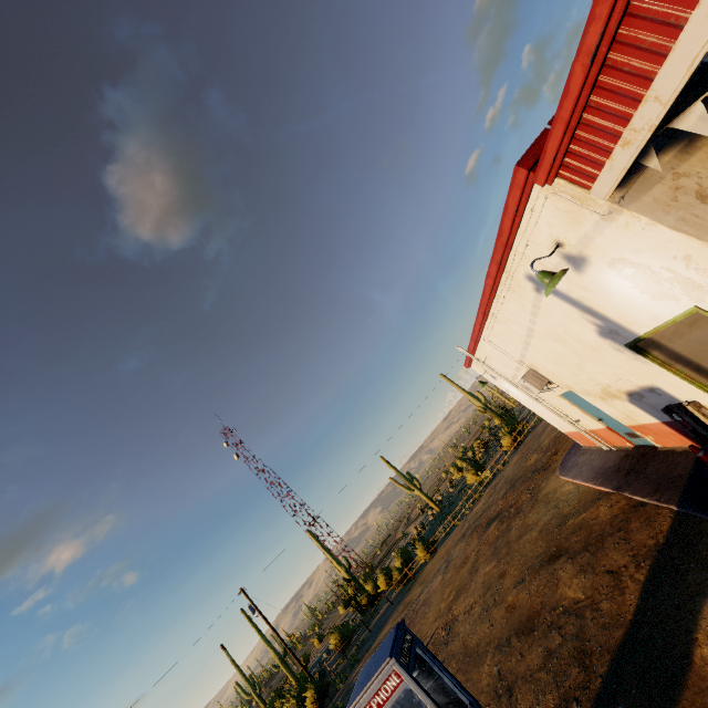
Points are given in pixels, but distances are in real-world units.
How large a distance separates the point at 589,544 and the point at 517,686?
3295 mm

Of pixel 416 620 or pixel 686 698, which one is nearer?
pixel 686 698

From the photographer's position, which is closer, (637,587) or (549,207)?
(549,207)

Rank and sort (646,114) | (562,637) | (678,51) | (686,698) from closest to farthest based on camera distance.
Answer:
(678,51) < (646,114) < (686,698) < (562,637)

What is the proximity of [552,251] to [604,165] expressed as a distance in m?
1.43

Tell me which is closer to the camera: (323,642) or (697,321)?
(697,321)

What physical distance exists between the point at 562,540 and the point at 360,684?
7.18m

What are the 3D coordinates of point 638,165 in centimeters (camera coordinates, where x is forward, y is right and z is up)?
(383, 308, 204)

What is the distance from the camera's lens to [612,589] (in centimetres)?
643

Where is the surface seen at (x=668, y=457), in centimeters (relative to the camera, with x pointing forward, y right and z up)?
(769, 683, -225)

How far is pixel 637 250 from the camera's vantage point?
13.3 ft

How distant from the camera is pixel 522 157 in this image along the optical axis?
13.5 feet

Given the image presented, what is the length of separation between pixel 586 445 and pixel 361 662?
19.2 meters

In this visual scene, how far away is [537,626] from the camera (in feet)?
25.3

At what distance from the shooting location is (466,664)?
367 inches

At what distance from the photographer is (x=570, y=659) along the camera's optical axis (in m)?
6.09

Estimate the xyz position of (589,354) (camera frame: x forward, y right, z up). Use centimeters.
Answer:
(686, 456, -1)

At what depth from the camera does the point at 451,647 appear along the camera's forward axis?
35.4 feet

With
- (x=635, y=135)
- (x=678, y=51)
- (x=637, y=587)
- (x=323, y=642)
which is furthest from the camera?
(x=323, y=642)

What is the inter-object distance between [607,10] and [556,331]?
5.38 meters

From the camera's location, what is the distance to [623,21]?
8.30 feet

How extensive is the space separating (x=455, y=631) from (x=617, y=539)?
7.03m

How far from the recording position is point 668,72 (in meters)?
2.58
